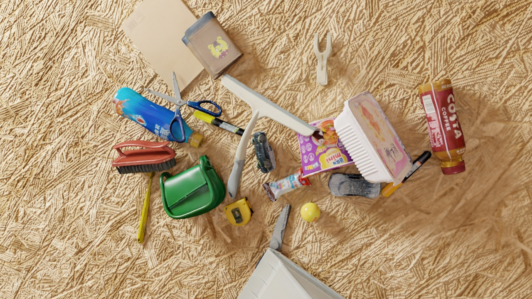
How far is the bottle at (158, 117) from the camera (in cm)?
83.9
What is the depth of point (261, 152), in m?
0.787
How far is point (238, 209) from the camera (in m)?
0.822
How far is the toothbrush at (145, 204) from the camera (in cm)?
89.5
